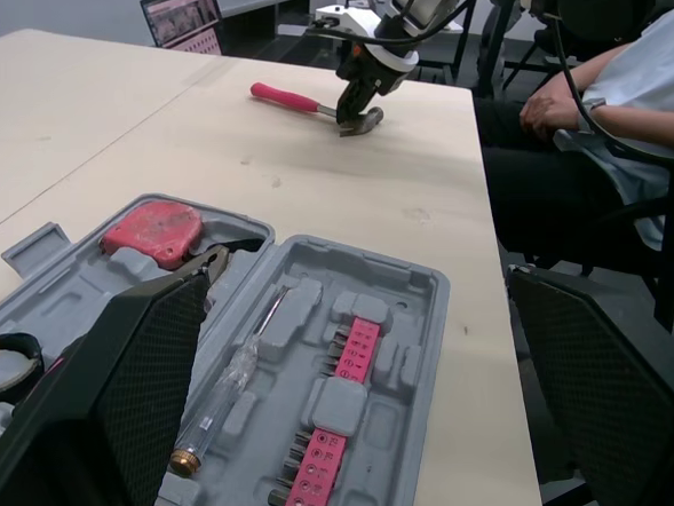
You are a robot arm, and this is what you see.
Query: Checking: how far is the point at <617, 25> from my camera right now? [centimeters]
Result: approx. 32.4 centimeters
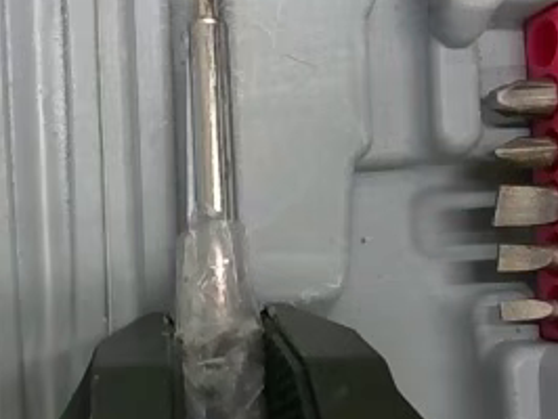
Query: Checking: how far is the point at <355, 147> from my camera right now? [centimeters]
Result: approx. 11.5 centimeters
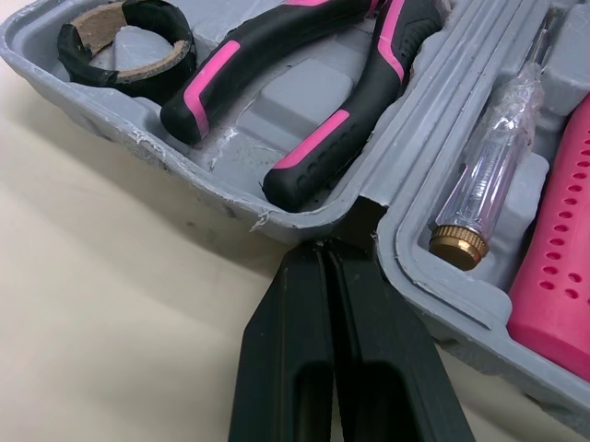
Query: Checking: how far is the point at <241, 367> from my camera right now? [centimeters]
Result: approx. 6.1 centimeters
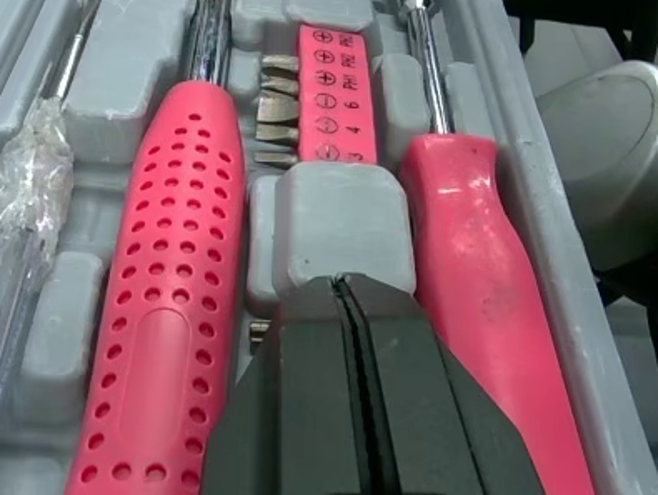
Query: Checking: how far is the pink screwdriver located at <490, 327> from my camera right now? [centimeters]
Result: approx. 10.6 centimeters
